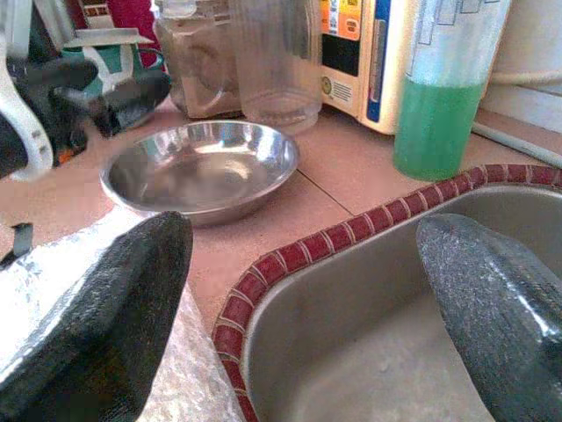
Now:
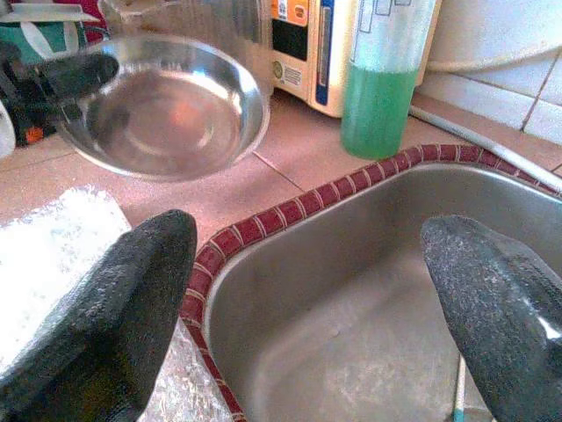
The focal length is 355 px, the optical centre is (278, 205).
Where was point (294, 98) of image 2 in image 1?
[344, 114]
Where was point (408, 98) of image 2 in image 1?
[472, 114]
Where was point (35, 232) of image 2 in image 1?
[81, 251]
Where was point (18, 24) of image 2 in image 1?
[80, 48]
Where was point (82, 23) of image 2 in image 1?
[137, 45]
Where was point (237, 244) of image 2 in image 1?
[281, 271]
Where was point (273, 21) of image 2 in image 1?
[323, 36]
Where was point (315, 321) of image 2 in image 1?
[362, 354]
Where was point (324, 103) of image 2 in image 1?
[376, 119]
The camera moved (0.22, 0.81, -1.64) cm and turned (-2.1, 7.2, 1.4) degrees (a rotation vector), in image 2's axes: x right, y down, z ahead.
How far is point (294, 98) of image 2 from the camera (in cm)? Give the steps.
Same point in image 1: (344, 114)
Lens distortion: small
Corrected for the turn = (344, 114) rotated by (2.1, -7.2, -1.4) degrees = (297, 100)
Disparity in x = 297 - 294 = 3 px, too small to triangulate
Estimated depth ≈ 45.4 cm
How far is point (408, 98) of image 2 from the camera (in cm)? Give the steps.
Same point in image 1: (472, 114)
Lens distortion: small
Corrected for the turn = (472, 114) rotated by (2.1, -7.2, -1.4) degrees = (417, 102)
Disparity in x = 417 - 408 = 9 px, too small to triangulate
Estimated depth ≈ 31.1 cm
